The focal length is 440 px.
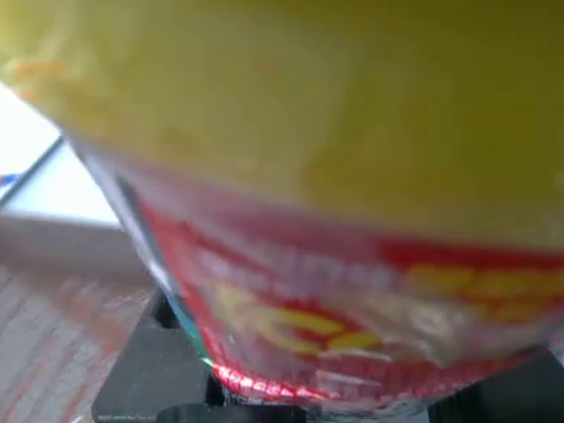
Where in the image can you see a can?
(387,176)

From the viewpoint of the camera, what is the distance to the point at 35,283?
0.536m

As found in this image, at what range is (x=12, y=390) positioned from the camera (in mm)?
463

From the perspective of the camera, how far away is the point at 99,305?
19.68 inches

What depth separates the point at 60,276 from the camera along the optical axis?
53.5 cm

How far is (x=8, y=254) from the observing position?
566mm

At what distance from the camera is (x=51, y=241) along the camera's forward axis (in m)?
0.520

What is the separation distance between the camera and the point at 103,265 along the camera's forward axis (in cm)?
51.2
